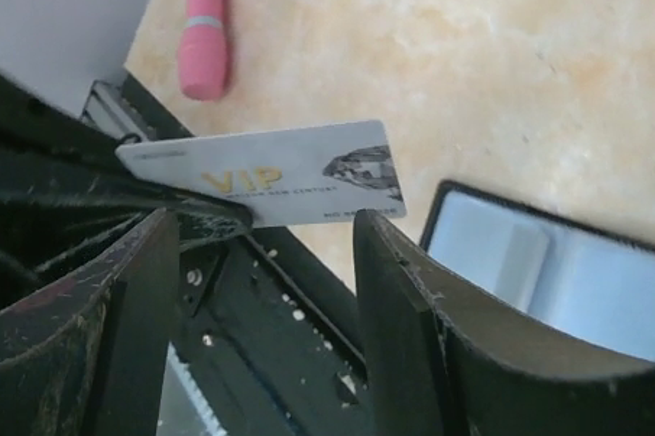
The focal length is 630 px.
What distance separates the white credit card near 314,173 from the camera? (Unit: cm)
Its depth is about 20.0 cm.
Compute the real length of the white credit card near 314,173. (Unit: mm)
It's about 76 mm long.
